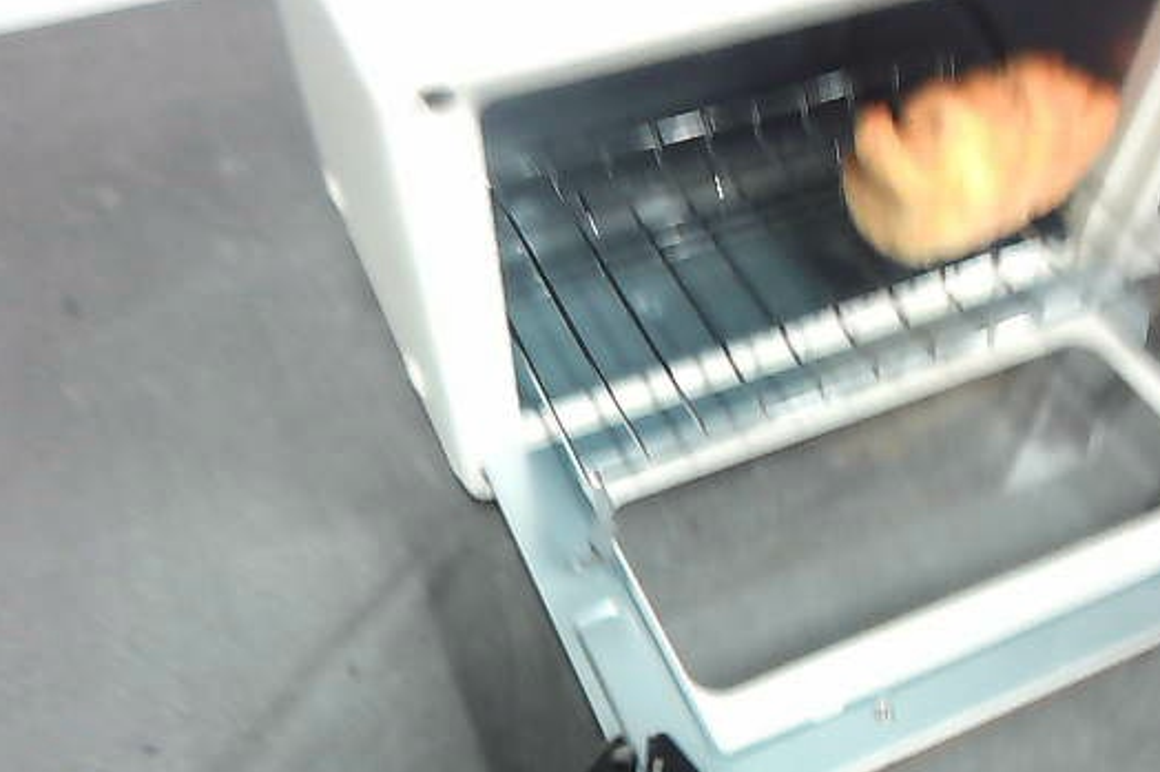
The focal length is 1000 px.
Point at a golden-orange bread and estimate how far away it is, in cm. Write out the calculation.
Position in the image: (988, 149)
Edges: (955, 79), (1013, 230)
Size in pixels = sqrt((1013 - 955)^2 + (230 - 79)^2) = 162 px
Real size: about 6.2 cm
Distance from the camera = focal length * real size / size in pixels = 1000 * 6.2 / 162 = 38.3 cm
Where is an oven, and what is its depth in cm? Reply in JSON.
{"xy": [840, 501], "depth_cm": 42.0}
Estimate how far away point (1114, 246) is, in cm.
44.4
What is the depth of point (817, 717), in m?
0.322
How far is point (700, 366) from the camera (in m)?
0.391
